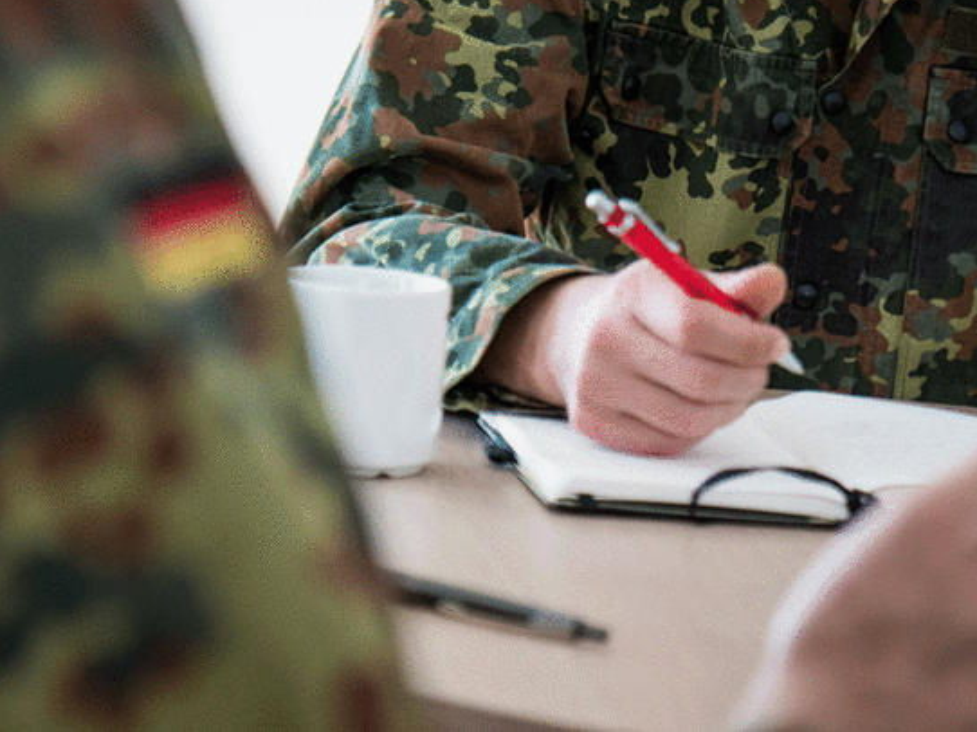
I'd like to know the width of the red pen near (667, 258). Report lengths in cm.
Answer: 1.4
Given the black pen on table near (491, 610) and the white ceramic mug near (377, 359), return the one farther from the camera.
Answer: white ceramic mug
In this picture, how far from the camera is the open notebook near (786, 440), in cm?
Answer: 78.2
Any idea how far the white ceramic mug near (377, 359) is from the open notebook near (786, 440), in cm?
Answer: 21.4
